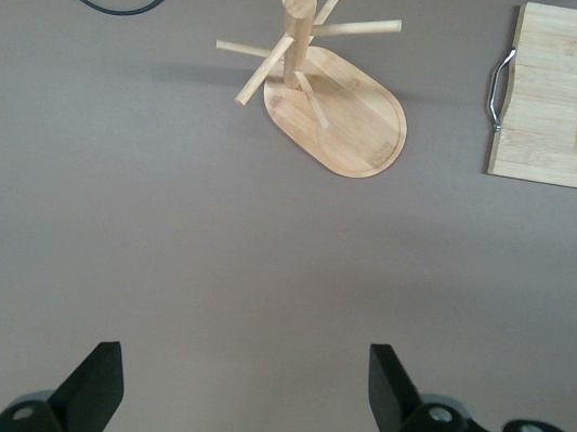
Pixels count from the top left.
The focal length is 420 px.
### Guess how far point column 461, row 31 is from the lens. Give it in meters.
0.598 m

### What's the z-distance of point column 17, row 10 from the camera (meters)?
0.580 m

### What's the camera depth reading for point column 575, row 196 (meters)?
0.628 m

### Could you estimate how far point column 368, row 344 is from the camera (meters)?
0.645 m

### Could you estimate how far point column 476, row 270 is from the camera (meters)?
0.636 m

